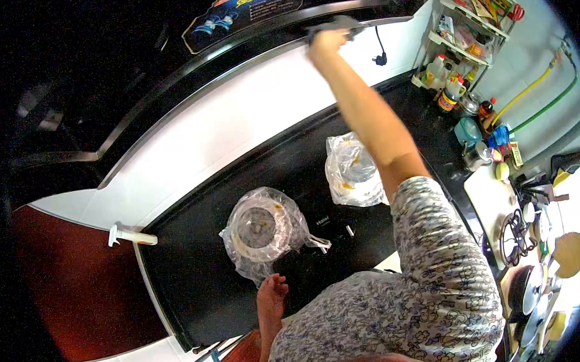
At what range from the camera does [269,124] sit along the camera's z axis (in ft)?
2.19

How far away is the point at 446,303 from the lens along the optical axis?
9.4cm

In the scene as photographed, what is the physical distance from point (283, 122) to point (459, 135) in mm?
799

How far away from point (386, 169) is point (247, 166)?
0.59 meters

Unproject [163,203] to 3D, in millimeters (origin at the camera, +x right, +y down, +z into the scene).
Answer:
(-533, 90, 690)

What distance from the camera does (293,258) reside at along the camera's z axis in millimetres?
652

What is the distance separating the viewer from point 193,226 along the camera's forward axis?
80.1cm

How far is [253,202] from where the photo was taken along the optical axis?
0.68m

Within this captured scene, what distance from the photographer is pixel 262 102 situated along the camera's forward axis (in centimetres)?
58.8

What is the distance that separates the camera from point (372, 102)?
24.4 centimetres

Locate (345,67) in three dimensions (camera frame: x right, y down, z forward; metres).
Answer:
(0.080, -0.174, 0.253)

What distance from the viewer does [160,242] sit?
0.77 metres

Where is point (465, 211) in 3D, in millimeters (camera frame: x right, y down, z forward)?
(729, 129, 559)

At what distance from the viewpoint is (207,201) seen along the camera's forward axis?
30.66 inches
